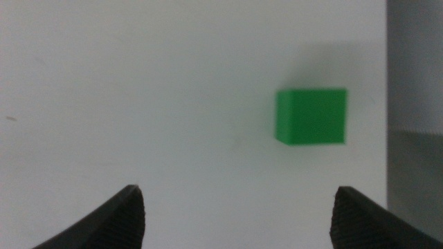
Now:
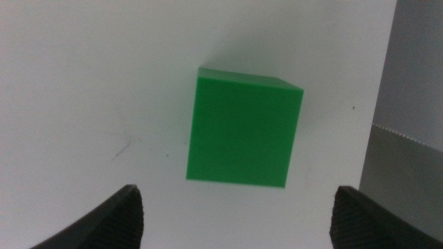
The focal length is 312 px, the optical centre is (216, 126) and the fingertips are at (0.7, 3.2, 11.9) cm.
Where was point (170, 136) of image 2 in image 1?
[262, 133]
